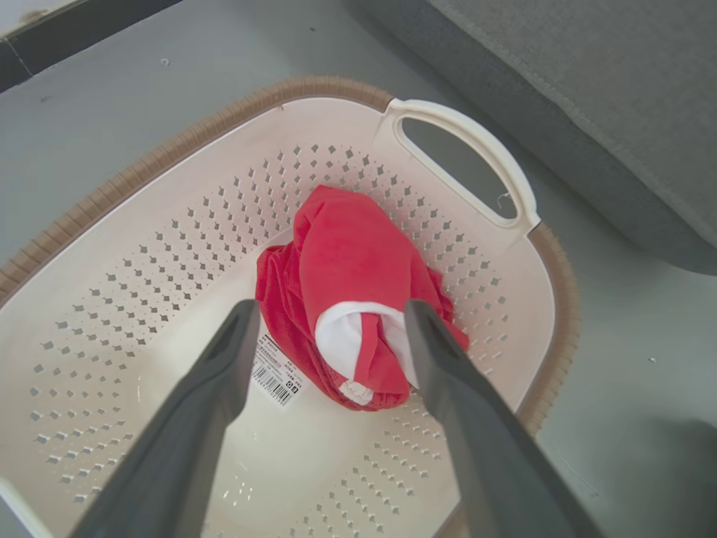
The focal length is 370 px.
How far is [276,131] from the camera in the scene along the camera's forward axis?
22.2 centimetres

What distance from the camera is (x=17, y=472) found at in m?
0.149

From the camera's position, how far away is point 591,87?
26.3 cm

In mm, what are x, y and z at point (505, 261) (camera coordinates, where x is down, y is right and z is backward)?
(-5, 89, -225)

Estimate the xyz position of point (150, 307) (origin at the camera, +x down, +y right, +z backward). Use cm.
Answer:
(2.8, -15.0, -25.4)

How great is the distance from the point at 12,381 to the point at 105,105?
295 millimetres

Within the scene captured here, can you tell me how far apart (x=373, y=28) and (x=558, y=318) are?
425 mm

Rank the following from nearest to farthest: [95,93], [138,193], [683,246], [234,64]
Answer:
[138,193]
[683,246]
[95,93]
[234,64]

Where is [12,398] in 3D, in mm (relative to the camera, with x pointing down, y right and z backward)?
(63, -166, -161)

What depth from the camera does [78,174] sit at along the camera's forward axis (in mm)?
313

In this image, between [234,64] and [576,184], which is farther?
[234,64]

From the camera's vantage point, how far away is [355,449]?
0.904ft

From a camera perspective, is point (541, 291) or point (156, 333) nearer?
point (541, 291)

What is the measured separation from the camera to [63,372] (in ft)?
0.652

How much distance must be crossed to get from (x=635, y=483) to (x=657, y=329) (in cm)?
16.1

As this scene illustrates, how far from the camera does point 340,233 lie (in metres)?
0.216

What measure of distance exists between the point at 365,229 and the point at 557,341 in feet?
0.391

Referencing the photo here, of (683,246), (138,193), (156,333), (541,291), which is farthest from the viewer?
(683,246)

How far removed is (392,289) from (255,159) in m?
0.121

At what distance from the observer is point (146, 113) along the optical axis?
1.142ft

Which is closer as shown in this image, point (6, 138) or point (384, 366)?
point (384, 366)

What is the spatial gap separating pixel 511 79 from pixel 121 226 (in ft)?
1.022

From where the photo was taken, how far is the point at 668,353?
1.293 ft
